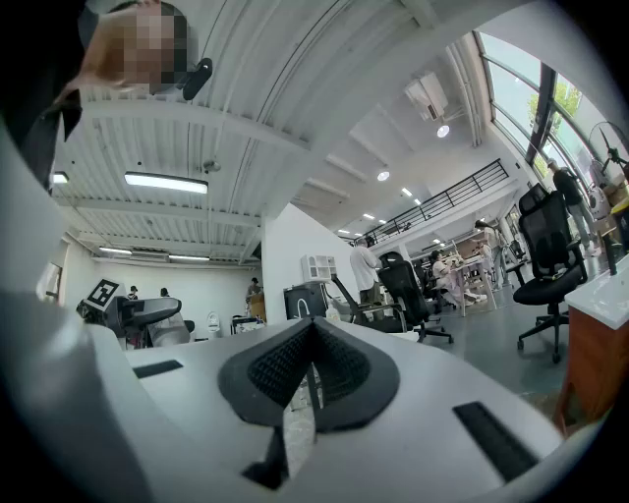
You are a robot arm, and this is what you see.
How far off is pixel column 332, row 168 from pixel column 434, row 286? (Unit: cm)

Straight line: 593.8 cm.

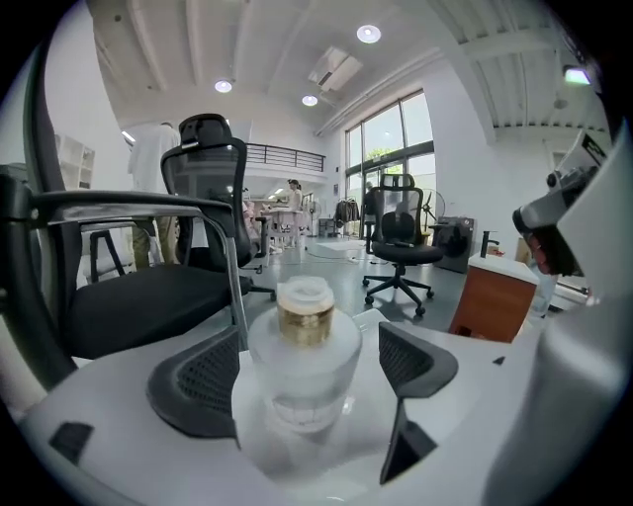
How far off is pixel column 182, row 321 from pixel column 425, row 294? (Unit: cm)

Straight line: 171.1 cm.

